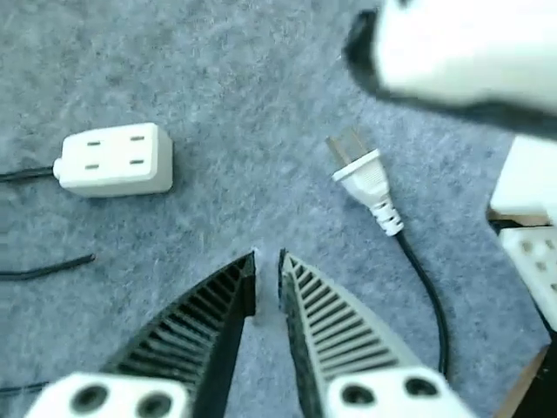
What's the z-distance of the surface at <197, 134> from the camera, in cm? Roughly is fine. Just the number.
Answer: 20
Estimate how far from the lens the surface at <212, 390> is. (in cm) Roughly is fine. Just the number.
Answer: 9
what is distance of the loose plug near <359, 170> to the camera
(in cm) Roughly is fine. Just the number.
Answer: 17
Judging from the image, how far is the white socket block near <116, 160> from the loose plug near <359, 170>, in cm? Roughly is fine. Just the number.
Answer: 11
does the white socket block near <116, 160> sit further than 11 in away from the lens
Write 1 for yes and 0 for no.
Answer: 0
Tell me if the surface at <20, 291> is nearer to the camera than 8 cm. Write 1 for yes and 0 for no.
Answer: 0
